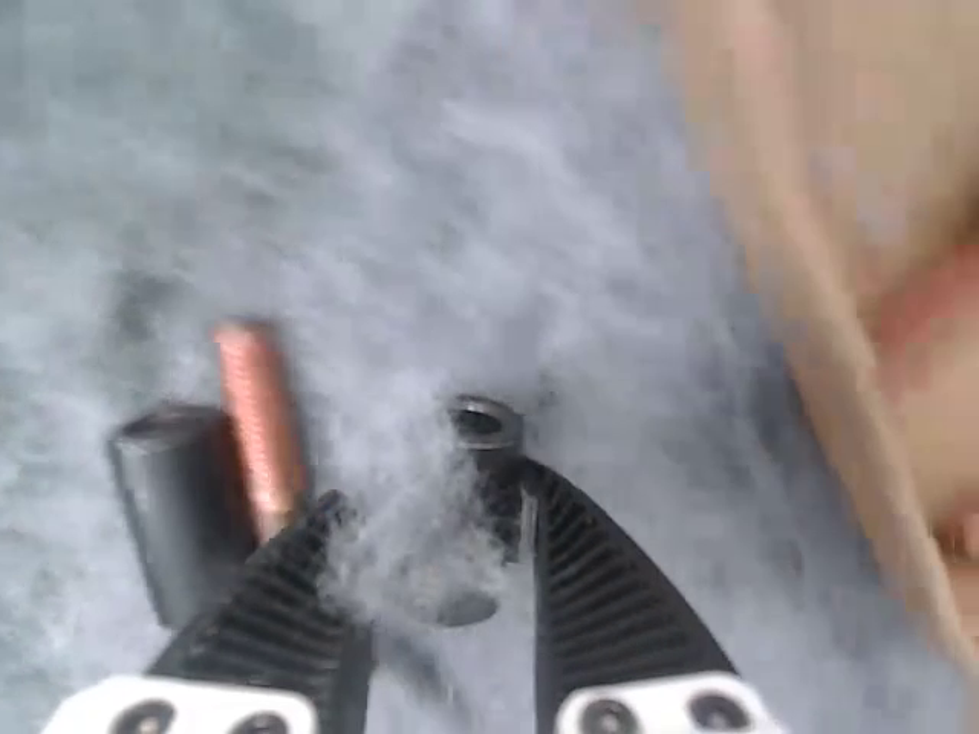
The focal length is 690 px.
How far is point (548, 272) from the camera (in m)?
0.117
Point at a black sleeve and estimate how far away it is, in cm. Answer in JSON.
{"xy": [485, 427], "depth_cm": 11.8}
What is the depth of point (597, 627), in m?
0.091
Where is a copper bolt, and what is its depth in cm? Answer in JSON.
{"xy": [257, 427], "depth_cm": 11.8}
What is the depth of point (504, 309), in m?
0.119
